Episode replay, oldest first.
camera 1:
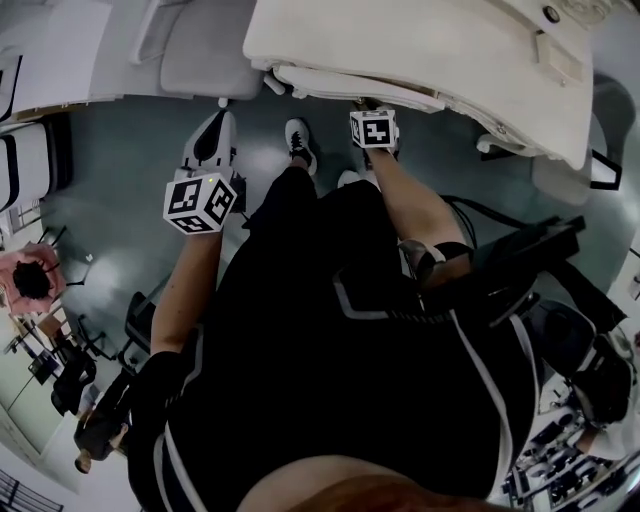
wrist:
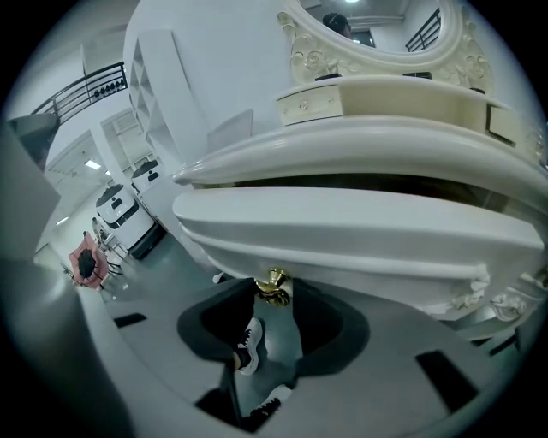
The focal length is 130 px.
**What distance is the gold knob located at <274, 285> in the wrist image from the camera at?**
9.7 cm

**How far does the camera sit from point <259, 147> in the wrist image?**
8.5 cm

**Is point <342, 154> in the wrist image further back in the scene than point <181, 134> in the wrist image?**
no

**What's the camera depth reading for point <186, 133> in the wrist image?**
66.1 cm

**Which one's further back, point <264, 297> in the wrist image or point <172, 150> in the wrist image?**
point <172, 150> in the wrist image

